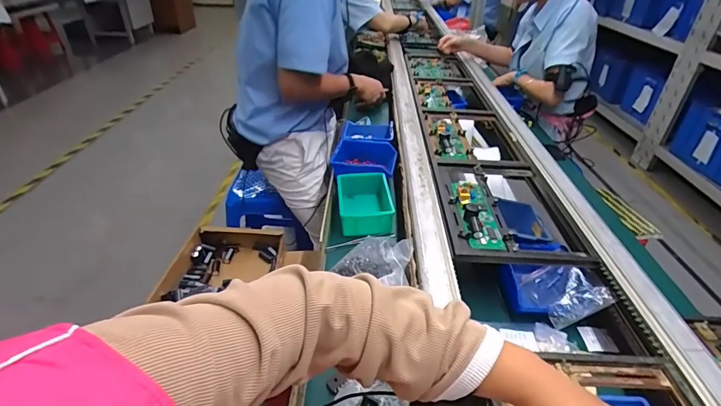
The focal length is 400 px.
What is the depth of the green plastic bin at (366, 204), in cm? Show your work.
Edge pixels: (365, 173), (365, 236)
Real size ≈ 11.8 cm
Size in pixels = 236 - 173 = 63 px
Distance from the camera = focal length × real size / size in pixels = 400 × 11.8 / 63 = 74.9 cm
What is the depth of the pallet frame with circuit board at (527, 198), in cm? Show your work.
Edge pixels: (452, 251), (598, 258)
Real size ≈ 26.3 cm
Size in pixels = √((598 - 452)² + (258 - 251)²) = 146 px
Distance from the camera = focal length × real size / size in pixels = 400 × 26.3 / 146 = 72.1 cm
